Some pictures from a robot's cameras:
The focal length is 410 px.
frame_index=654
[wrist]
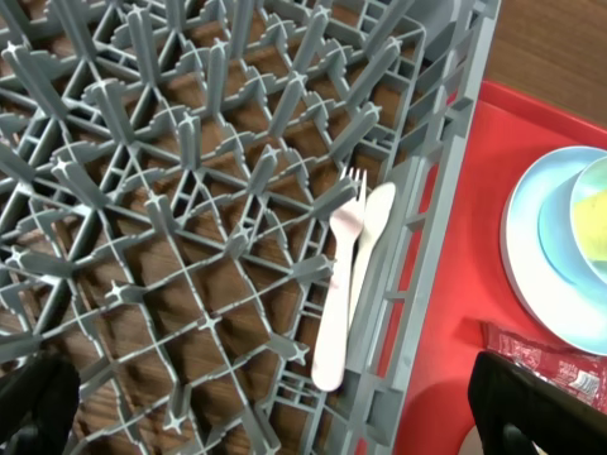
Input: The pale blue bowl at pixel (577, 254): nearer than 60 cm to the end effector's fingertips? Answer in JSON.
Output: {"result": true}
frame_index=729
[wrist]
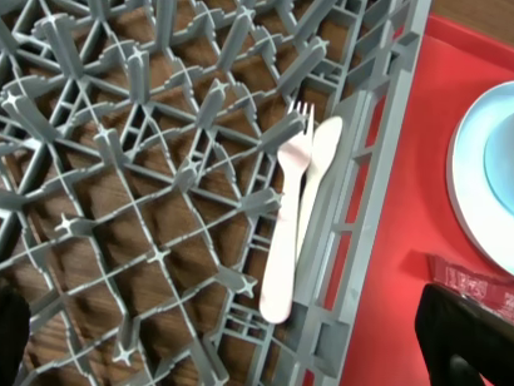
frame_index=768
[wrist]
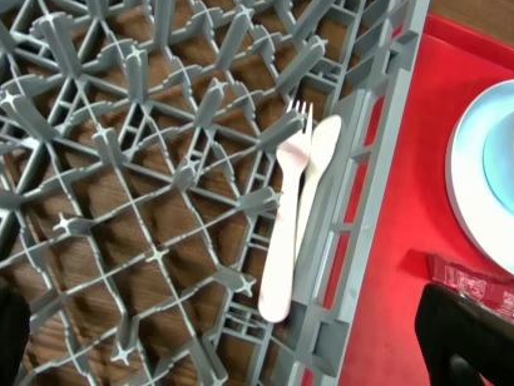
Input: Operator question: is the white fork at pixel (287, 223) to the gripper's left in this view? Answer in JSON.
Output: {"result": false}
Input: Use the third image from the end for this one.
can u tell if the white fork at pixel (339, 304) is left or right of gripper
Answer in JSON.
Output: {"result": "right"}
